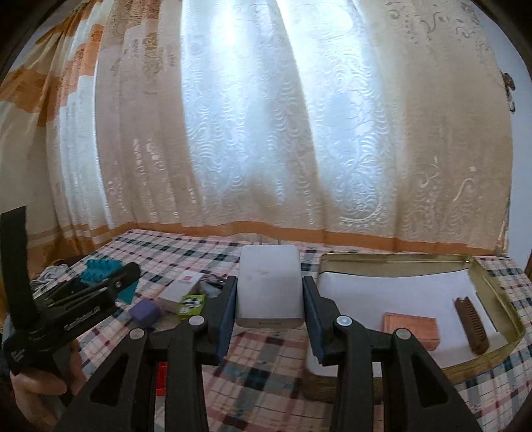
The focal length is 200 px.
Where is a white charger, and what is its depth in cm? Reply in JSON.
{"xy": [270, 284], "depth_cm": 10.7}
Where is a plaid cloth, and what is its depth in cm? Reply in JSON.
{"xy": [253, 392], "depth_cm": 15.0}
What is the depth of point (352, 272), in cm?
28.8
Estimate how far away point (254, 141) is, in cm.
39.2
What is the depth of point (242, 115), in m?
0.386
